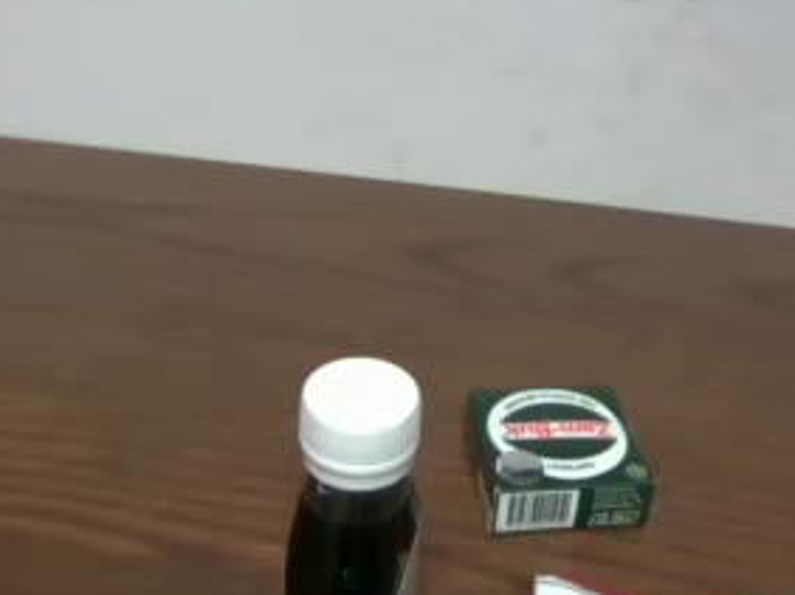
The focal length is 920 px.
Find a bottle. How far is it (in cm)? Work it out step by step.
Position in the image: (353, 540)
Edges: (290, 546), (416, 553)
Apparent size = √((416 - 290)² + (553 - 546)²) = 126 px
Actual size ≈ 3.3 cm
Distance from the camera = focal length × actual size / apparent size = 920 × 3.3 / 126 = 24.1 cm
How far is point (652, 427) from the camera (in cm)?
41.3
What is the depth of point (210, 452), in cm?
37.0
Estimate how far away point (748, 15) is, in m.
0.540
